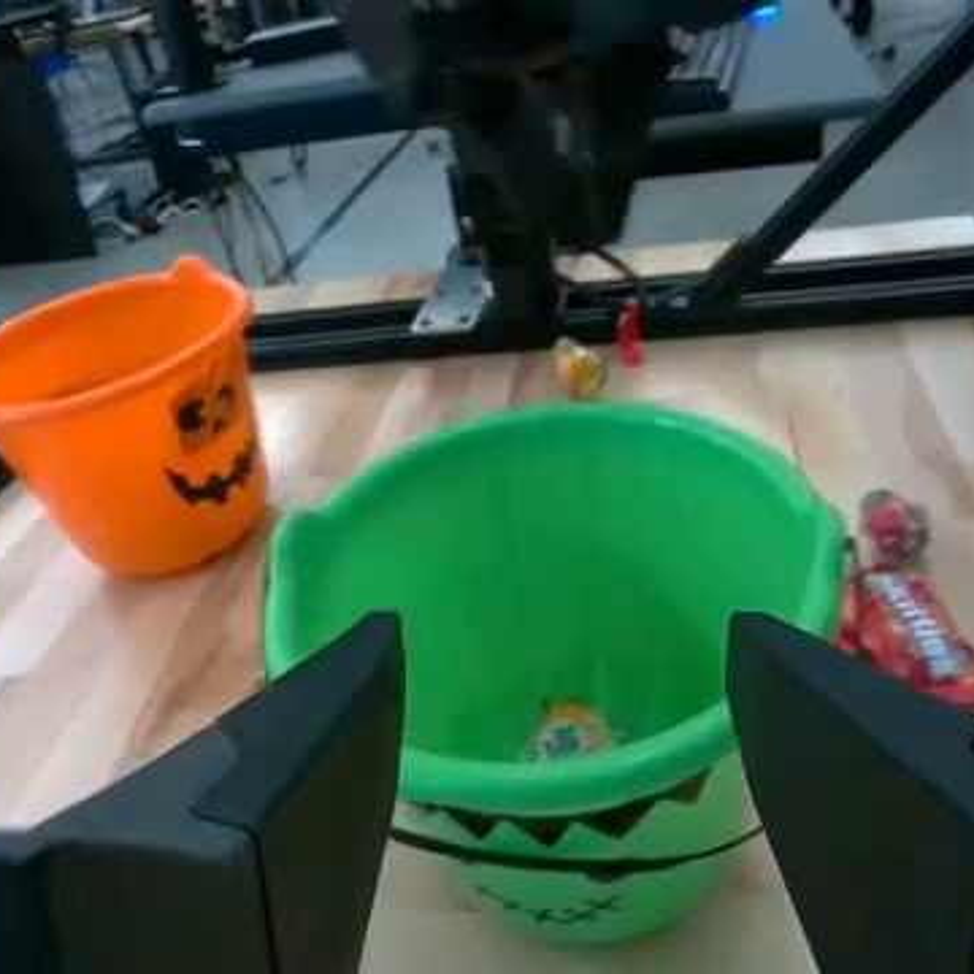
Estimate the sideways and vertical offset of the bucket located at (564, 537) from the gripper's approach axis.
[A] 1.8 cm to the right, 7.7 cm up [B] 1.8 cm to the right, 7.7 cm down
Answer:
B
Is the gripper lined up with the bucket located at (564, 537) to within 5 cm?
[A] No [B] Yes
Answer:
A
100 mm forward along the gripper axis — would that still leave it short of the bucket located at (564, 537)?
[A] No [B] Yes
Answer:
B
